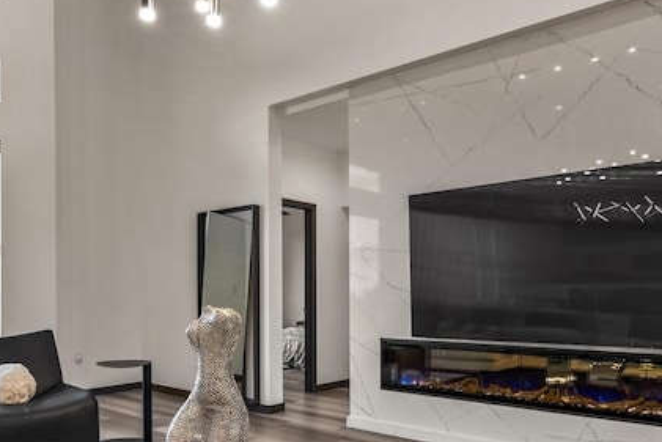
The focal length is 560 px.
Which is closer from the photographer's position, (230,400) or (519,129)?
(230,400)

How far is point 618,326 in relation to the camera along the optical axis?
324 cm

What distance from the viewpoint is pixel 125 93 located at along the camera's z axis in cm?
652

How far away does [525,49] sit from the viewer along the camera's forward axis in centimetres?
387

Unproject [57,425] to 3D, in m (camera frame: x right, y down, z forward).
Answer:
(-1.75, 1.31, 3.54)

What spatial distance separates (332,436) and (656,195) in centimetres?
277

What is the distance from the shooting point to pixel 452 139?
4.18 meters

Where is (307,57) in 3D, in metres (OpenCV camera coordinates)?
(-0.20, -1.40, 5.02)

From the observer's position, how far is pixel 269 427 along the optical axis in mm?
4552

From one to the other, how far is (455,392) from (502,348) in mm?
499

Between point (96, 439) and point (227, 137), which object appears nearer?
point (96, 439)

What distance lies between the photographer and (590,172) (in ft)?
11.3

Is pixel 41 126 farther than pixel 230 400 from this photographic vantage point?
Yes

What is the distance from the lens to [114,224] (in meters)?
6.32

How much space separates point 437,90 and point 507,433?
2504 mm

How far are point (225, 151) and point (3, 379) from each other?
2.90 m

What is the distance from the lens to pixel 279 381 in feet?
17.1

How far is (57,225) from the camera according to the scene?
5767mm

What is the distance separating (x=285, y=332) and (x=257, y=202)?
307 cm

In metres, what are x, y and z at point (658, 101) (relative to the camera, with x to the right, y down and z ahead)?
(1.89, -0.69, 3.31)

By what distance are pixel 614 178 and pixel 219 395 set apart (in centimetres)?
259

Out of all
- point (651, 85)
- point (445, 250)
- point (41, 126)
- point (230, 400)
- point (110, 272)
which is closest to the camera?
point (230, 400)

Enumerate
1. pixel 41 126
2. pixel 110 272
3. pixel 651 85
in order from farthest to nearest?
pixel 110 272
pixel 41 126
pixel 651 85
